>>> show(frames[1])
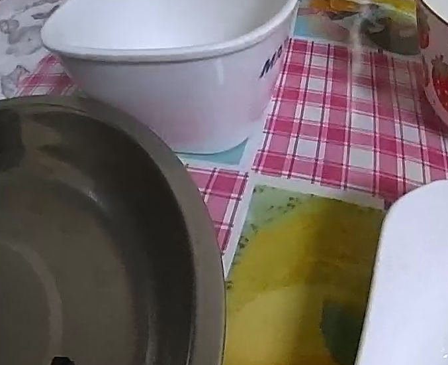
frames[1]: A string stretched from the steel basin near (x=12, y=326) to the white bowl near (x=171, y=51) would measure 11.9 cm.
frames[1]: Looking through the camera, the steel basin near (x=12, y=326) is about 13.3 cm away.
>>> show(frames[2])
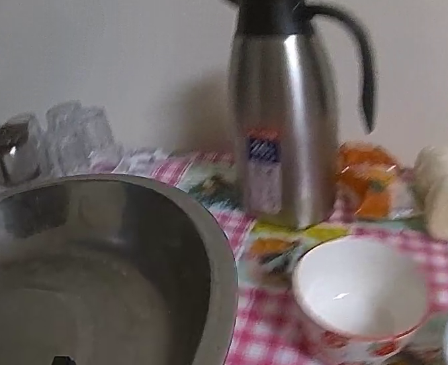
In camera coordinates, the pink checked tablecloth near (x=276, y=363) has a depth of 30.4 cm.
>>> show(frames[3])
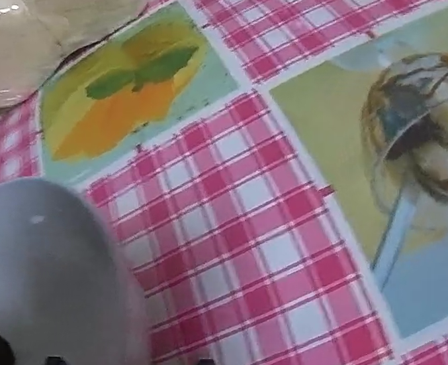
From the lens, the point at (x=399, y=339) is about 10.9 cm away.
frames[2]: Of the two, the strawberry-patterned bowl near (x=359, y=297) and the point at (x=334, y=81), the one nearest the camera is the strawberry-patterned bowl near (x=359, y=297).
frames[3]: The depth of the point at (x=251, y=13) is 21.1 cm.
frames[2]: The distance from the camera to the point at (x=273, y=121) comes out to 41.9 cm.
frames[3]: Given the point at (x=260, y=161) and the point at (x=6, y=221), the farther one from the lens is the point at (x=260, y=161).
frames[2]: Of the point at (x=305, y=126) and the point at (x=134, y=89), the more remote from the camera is the point at (x=134, y=89).
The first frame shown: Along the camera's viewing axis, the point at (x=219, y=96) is 16.0 cm out.
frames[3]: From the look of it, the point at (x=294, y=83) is 17.4 cm from the camera.
